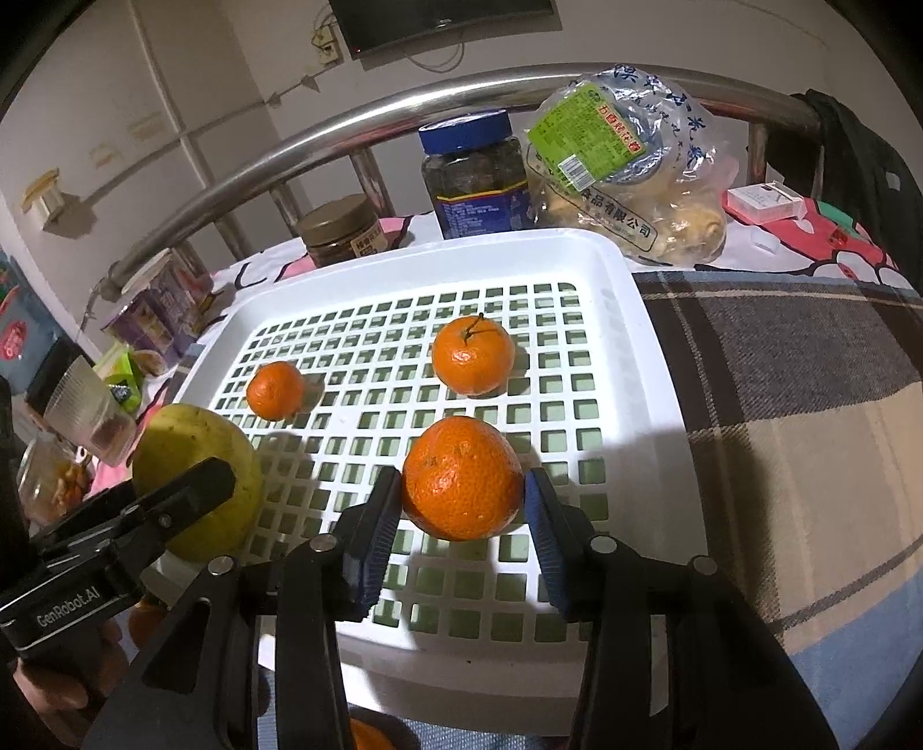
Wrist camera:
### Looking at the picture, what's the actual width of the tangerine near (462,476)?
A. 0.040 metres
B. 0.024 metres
A

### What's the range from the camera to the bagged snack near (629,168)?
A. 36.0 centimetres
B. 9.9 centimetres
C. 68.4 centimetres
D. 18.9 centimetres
D

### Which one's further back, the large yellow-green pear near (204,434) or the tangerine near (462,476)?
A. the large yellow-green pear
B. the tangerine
A

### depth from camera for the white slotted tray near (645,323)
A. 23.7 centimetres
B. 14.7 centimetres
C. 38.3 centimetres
B

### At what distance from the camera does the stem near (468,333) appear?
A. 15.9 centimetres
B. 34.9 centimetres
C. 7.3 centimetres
A

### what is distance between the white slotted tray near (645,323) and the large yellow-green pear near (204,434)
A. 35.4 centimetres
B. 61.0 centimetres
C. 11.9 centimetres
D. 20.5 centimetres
D

